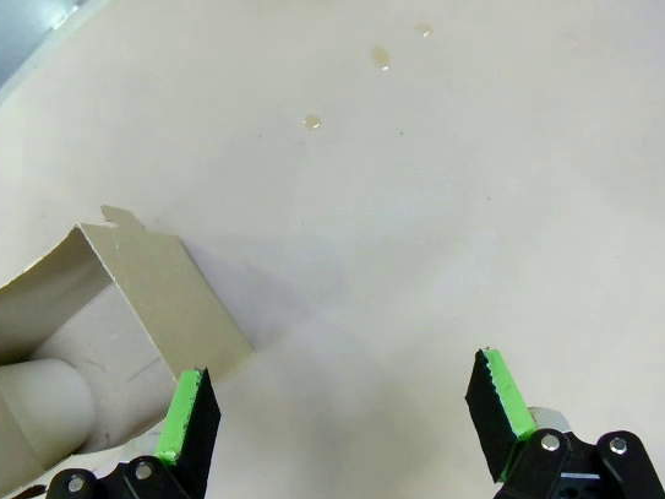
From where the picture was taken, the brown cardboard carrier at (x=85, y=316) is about 25.2 cm away.
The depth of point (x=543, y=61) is 23.5 cm.
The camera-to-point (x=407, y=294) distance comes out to 23.4 cm.
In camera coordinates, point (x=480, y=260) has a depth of 23.1 cm.
